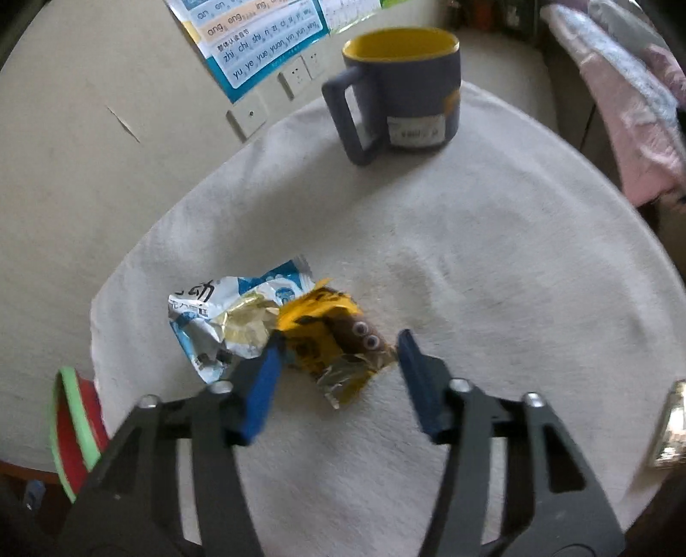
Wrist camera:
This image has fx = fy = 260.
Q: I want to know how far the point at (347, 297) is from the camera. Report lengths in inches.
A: 4.6 inches.
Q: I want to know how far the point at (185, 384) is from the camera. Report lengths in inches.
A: 6.1 inches.
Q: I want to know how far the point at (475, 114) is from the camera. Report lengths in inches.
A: 7.3 inches.
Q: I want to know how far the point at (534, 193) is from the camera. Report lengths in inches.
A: 5.7 inches.
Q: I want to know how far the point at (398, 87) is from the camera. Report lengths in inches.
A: 5.1 inches.
